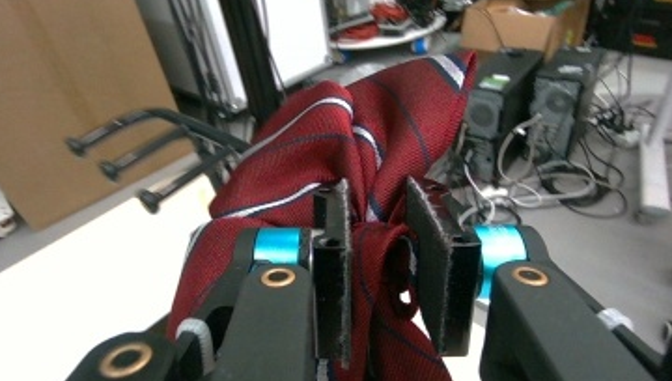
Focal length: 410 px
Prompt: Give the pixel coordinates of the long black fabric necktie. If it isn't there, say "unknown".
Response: unknown

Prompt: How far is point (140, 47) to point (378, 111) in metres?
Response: About 1.8 m.

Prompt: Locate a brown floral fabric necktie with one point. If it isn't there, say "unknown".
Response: unknown

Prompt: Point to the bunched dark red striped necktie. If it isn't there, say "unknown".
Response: (314, 150)

